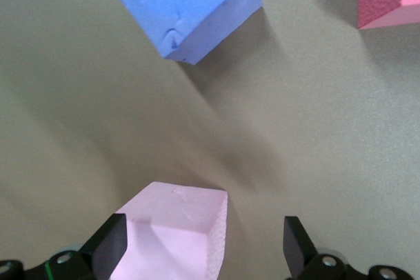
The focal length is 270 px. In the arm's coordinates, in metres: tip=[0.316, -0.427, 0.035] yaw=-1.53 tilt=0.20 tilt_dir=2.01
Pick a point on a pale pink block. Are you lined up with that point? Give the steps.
Pale pink block: pixel (172, 243)
Spot straight below the gripper: (205, 229)
Error right in the image ≈ -0.017 m
Error up in the image ≈ -0.002 m
Image right, in the arm's axes = (cos(yaw), sin(yaw)) = (cos(-1.53), sin(-1.53)) = (0.041, -0.999)
Image up, in the arm's axes = (-sin(yaw), cos(yaw)) = (0.999, 0.041)
Move = error right × image right + error up × image up = -0.017 × (0.041, -0.999) + (-0.002) × (0.999, 0.041) = (-0.003, 0.017) m
Target = tip + move = (0.316, -0.427) + (-0.003, 0.017) = (0.313, -0.410) m
Length of the move = √((-0.003)² + 0.017²) = 0.017 m
Lined up (within 0.02 m)? 0.017 < 0.02, so yes
